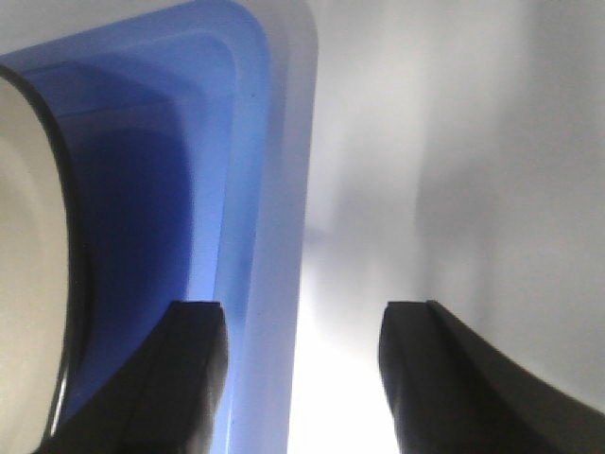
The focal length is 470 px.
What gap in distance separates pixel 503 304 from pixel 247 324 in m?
0.08

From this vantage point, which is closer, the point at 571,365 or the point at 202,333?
the point at 202,333

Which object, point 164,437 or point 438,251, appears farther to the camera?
point 438,251

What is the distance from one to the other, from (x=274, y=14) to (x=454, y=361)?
6.22 inches

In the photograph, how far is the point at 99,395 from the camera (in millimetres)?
78

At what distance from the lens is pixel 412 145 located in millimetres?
164

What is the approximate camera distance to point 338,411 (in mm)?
162

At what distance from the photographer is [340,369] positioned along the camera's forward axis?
0.16 metres

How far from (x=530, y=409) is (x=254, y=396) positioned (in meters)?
0.09

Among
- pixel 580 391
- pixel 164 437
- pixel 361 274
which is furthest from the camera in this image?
pixel 361 274

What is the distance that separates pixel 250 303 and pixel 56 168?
0.08 m

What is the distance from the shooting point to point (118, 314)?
20.6cm

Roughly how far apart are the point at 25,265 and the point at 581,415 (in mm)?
204

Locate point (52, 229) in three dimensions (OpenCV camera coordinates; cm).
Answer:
(-8.5, 0.6, 16.2)

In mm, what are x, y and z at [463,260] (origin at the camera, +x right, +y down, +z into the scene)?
(52, 15, 151)

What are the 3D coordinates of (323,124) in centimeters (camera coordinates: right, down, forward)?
(0.8, -3.4, 18.1)

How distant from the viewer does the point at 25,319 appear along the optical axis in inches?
7.76

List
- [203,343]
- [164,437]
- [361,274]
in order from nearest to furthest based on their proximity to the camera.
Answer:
[164,437] < [203,343] < [361,274]

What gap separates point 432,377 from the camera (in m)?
0.09

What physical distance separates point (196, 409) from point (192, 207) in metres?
0.13

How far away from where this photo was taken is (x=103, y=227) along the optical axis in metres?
0.22

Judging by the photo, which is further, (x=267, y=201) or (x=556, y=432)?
(x=267, y=201)

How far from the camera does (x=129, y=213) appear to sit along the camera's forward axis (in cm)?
21.5
